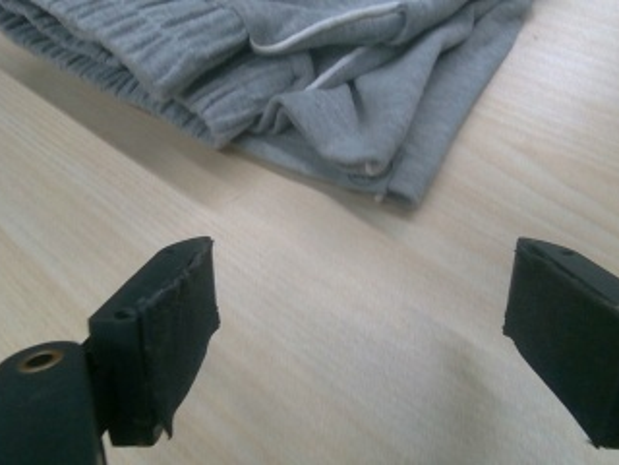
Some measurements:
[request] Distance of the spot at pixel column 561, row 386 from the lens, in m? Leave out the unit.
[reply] 0.08
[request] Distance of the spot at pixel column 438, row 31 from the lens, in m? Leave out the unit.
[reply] 0.17
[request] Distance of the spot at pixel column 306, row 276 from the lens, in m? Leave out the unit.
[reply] 0.14
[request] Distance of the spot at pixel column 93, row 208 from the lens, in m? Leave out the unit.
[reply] 0.16
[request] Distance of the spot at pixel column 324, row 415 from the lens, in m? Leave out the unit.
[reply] 0.12
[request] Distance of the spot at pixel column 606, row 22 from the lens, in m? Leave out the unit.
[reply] 0.20
